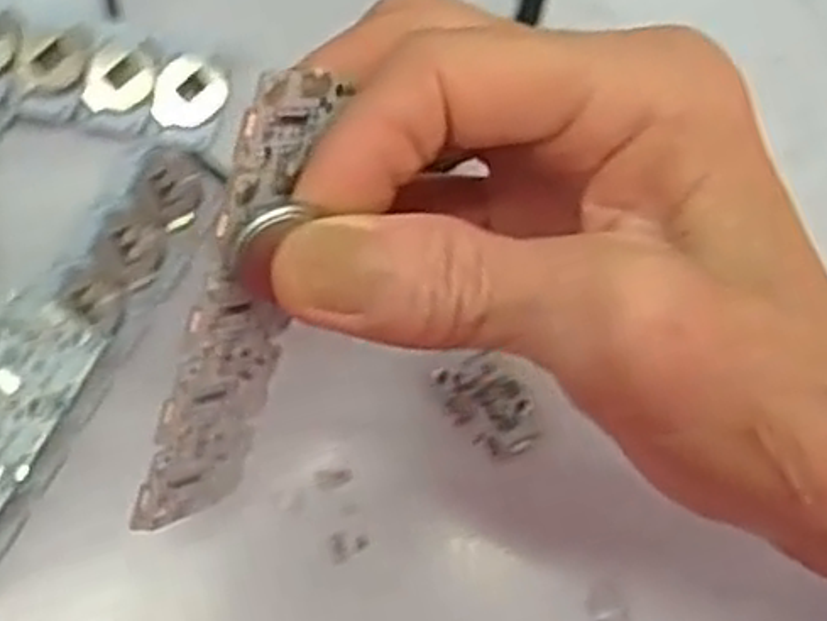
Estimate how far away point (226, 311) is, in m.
0.204
